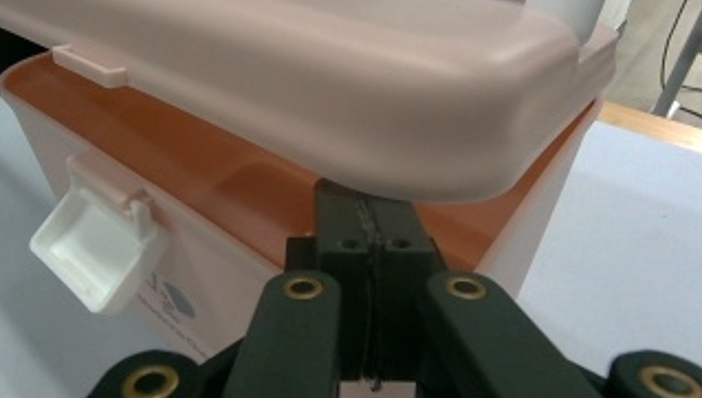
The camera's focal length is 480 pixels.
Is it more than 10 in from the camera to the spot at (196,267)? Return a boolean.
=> False
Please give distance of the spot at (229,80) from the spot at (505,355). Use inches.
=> 2.6 in.
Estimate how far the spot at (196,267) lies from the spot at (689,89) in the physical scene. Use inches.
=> 83.6 in.
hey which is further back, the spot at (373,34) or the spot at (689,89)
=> The spot at (689,89).
